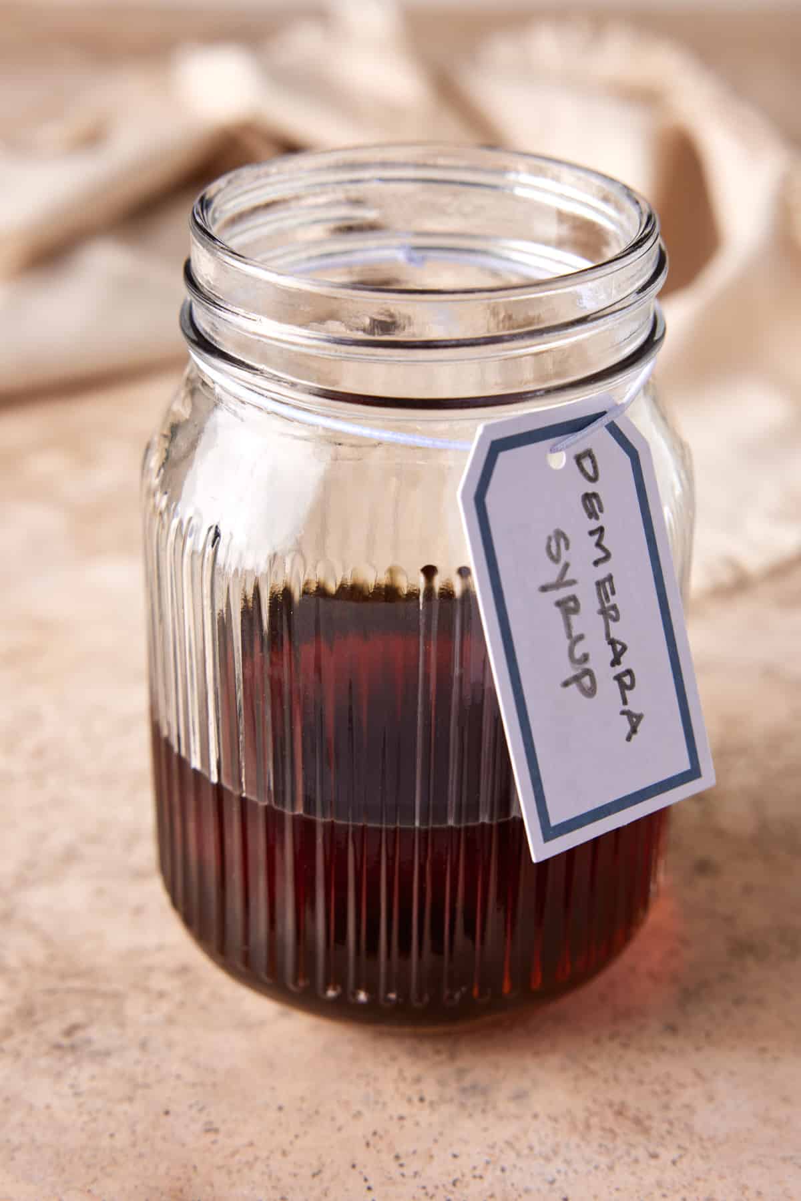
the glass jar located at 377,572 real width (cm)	7.8
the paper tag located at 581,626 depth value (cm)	30.7
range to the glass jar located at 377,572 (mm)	325
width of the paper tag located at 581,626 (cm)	2.7
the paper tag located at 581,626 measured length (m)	0.057
